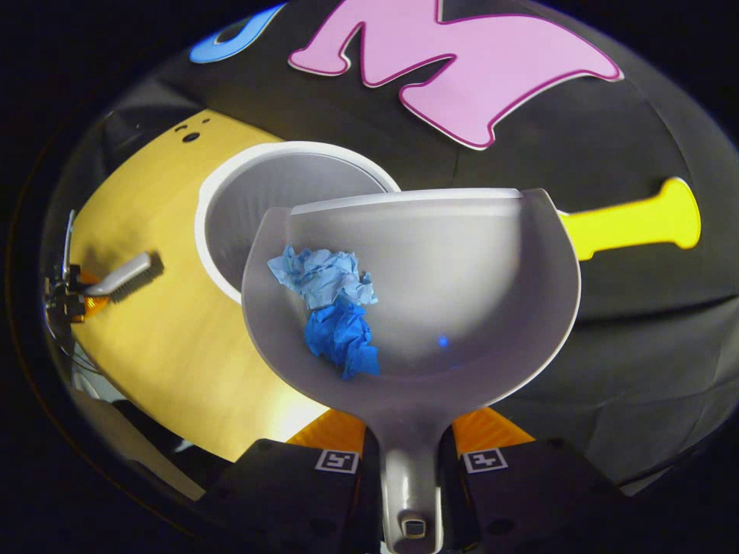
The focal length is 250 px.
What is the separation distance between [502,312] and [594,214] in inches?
11.91

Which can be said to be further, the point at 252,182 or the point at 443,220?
the point at 252,182

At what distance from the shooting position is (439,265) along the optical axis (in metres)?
0.16

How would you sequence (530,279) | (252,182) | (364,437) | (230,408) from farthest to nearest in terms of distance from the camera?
(230,408)
(252,182)
(530,279)
(364,437)

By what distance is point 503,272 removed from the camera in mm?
147

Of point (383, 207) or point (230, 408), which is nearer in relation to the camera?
point (383, 207)

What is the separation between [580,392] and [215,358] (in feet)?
2.98

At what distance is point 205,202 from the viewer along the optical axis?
203mm

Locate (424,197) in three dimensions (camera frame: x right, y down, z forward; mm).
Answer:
(36, -63, 158)

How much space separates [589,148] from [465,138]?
181 millimetres

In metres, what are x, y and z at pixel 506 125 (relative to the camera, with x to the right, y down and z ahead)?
(0.170, -0.233, 0.229)

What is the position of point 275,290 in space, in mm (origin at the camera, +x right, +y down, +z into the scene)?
(-67, 10, 164)

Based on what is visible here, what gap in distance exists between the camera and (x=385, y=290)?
16.5 centimetres

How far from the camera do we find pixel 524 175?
0.29 meters

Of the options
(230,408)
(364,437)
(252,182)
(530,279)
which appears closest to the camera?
(364,437)

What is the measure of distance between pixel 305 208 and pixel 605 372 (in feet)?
2.60

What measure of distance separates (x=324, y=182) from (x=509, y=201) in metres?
0.28

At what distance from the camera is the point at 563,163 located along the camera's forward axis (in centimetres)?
22.4

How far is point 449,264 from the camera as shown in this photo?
0.16 m

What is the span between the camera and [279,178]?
0.31 m

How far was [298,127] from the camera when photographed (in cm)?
42.8

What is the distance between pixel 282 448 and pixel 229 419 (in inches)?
17.80
